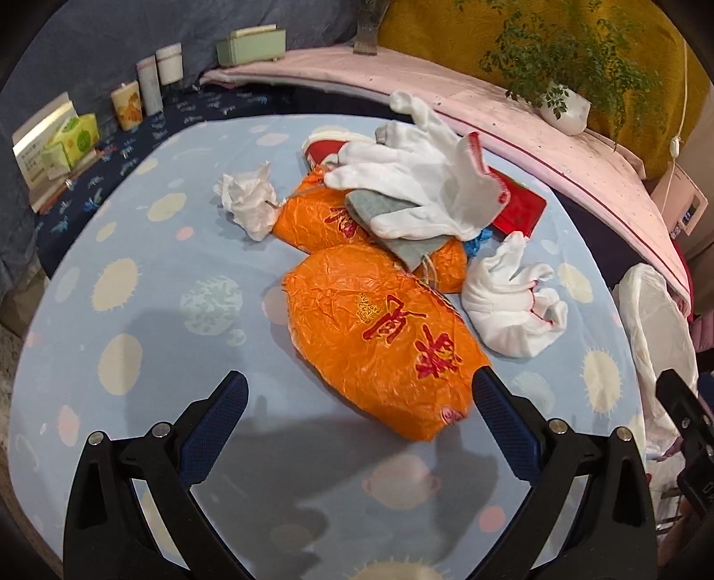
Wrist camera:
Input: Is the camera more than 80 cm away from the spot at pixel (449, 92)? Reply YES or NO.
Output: NO
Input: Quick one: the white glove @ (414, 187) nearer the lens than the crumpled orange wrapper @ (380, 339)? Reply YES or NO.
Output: NO
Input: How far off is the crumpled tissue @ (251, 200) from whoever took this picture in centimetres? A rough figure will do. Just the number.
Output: 17
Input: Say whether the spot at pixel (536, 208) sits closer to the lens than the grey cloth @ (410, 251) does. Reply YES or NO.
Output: NO
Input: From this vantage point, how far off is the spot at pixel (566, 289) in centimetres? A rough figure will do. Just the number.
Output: 22
